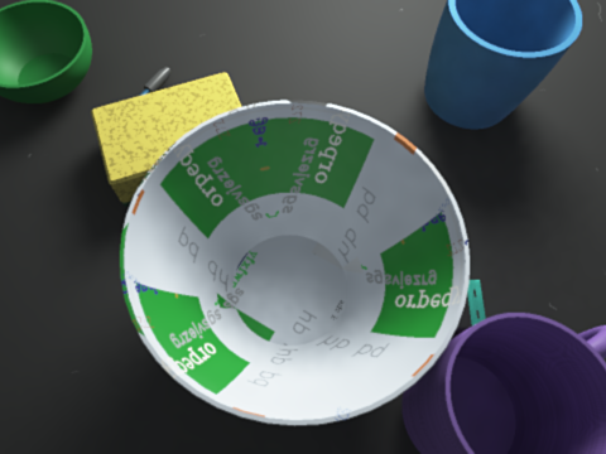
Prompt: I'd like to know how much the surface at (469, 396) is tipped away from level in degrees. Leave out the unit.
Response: 0

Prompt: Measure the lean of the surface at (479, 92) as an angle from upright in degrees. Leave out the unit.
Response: 5

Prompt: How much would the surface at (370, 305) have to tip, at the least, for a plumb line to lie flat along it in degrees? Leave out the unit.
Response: 36

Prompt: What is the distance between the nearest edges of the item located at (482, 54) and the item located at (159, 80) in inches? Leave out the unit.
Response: 8.2

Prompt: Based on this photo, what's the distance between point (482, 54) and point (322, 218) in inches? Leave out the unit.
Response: 5.8

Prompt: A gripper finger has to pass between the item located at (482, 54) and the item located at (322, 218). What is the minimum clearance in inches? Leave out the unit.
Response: 3.7

